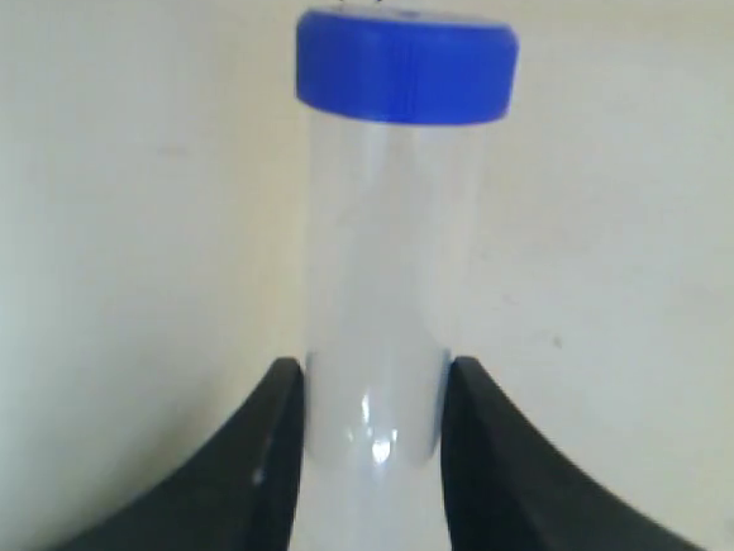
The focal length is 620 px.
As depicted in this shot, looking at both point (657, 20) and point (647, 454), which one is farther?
point (647, 454)

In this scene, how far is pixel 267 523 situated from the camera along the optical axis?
3.04 inches

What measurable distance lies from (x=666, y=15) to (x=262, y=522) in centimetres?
14.1

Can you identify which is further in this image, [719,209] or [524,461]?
[719,209]

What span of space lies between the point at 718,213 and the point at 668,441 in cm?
6.5

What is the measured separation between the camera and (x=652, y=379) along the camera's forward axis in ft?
0.585

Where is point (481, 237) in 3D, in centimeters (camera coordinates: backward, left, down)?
(-17.8, -3.3, -1.1)

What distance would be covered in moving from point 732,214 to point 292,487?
0.124m

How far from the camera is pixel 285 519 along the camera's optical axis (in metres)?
0.096

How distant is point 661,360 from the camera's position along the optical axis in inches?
6.92

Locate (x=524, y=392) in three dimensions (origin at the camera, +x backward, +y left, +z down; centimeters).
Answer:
(-19.5, -4.9, 3.6)

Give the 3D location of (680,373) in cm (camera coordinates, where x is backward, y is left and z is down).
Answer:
(-17.2, -8.5, 2.6)

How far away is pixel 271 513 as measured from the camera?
81 mm

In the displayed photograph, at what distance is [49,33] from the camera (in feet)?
0.439

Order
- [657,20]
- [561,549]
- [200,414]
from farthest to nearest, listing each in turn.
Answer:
[200,414], [657,20], [561,549]

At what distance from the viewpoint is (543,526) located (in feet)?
0.224

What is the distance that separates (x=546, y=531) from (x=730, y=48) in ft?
0.413

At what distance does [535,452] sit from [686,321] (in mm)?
104

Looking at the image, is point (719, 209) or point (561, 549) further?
point (719, 209)

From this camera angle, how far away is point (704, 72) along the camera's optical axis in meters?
0.147

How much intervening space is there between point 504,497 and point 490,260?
11.1cm

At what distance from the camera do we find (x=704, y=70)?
14.6 centimetres

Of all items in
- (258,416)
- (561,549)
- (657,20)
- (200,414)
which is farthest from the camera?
(200,414)
